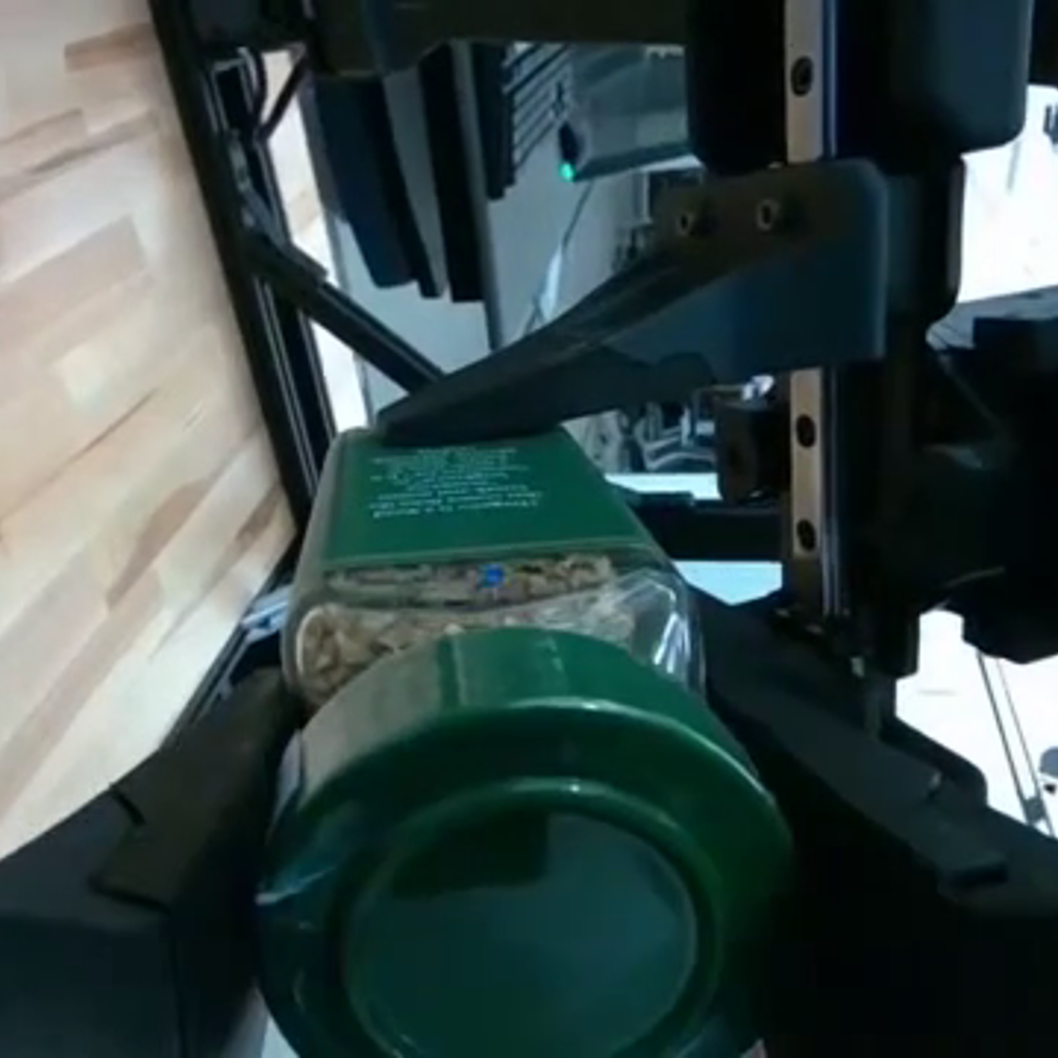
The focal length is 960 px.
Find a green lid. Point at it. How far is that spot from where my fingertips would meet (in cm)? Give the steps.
Where the fingertips would meet: pixel (490, 705), depth ≈ 11.0 cm
Green lid: pixel (527, 841), depth ≈ 7.3 cm
Ahead = object depth − fingertip depth = 7.3 − 11.0 = -3.7 cm
Right of the fingertips ≈ 0.0 cm
Down from the fingertips ≈ 0.4 cm
Distance = √(ahead² + right² + down²) = √((-3.7)² + 0.0² + 0.4²) = 3.7 cm
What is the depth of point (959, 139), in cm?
13.9
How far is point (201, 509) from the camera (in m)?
0.609
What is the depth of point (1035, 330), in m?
0.149
